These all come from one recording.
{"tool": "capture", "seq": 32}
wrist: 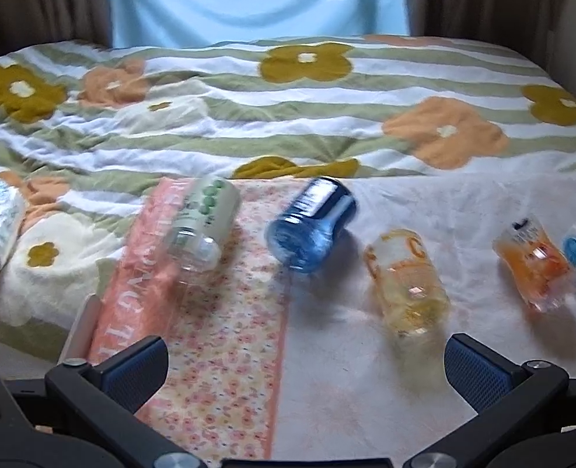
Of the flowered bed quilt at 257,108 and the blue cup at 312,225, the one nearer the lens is the blue cup.
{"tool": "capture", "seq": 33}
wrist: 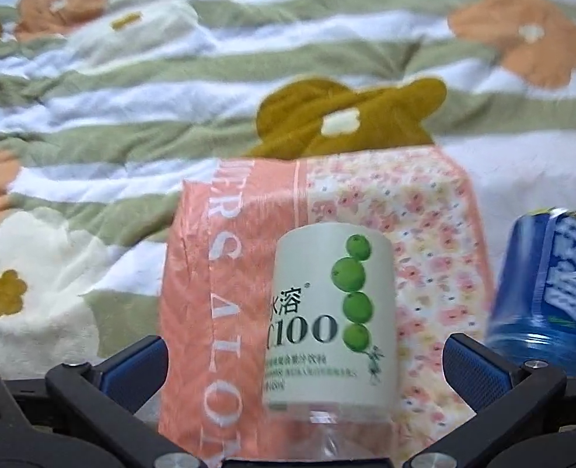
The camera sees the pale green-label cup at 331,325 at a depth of 7.0 inches.
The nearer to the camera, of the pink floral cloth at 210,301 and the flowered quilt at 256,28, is the pink floral cloth.
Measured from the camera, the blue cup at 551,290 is 6.8 inches away.
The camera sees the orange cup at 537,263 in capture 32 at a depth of 14.1 inches.
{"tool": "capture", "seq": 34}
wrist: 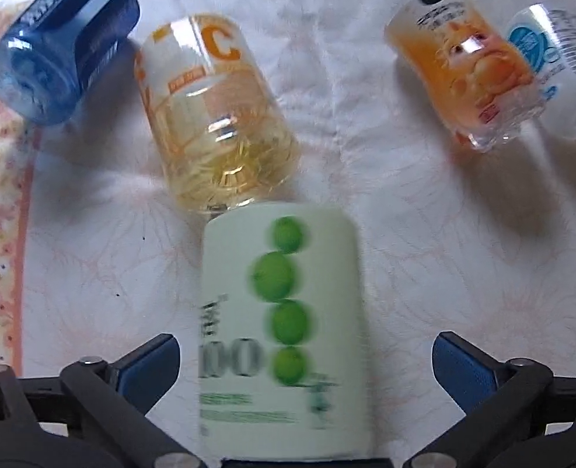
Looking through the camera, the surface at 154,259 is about 7.9 inches away.
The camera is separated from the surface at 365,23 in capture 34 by 10.3 inches.
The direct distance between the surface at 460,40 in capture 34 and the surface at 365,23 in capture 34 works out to 3.5 inches.
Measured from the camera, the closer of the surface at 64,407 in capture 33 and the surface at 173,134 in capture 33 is the surface at 64,407 in capture 33.
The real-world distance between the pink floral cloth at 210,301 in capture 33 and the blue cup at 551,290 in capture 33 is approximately 7.1 inches.
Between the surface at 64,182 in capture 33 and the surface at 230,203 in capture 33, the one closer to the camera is the surface at 230,203 in capture 33.
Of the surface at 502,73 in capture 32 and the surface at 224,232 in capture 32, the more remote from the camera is the surface at 502,73 in capture 32.
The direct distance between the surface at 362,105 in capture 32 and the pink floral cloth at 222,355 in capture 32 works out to 30.9 inches.
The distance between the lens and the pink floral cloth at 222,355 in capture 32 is 15.0 inches.
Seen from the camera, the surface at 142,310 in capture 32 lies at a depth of 16.6 inches.
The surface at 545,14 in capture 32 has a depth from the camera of 47.1 inches.
